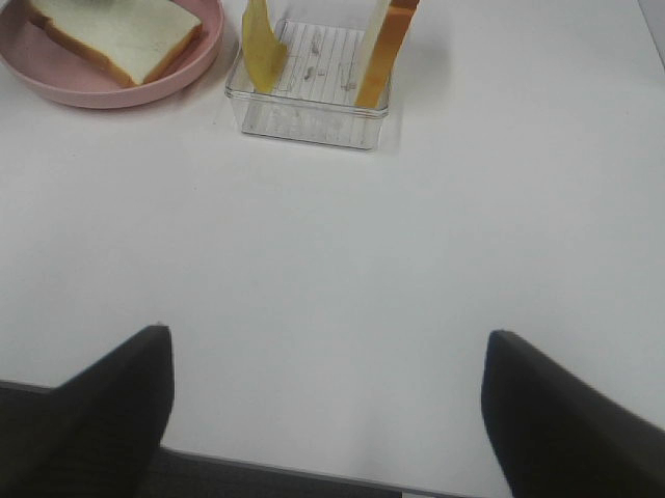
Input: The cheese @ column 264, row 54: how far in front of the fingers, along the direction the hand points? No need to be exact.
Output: about 40cm
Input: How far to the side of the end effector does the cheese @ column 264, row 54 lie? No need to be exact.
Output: left 5cm
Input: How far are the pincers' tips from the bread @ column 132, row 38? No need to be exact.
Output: about 44cm
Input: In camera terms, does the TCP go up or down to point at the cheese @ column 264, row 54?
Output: up
